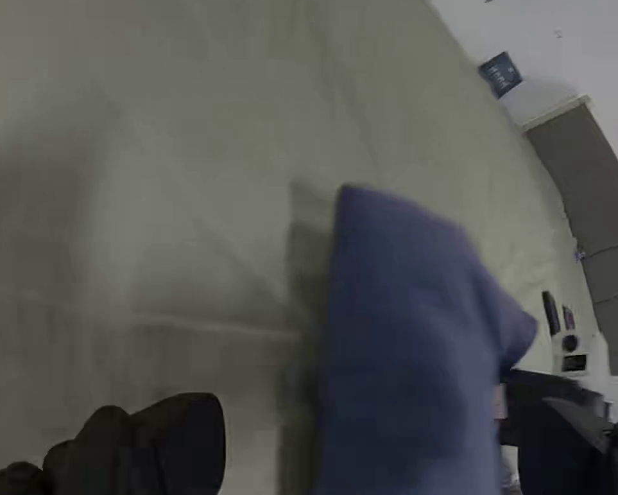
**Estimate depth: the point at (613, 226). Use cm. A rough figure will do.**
approximately 88 cm

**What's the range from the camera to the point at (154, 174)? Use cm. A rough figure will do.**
approximately 13 cm

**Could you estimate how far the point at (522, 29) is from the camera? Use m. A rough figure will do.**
approximately 0.96 m

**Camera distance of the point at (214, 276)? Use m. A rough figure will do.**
approximately 0.14 m

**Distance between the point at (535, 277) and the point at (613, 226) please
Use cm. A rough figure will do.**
approximately 68 cm

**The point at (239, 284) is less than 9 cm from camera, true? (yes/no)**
no

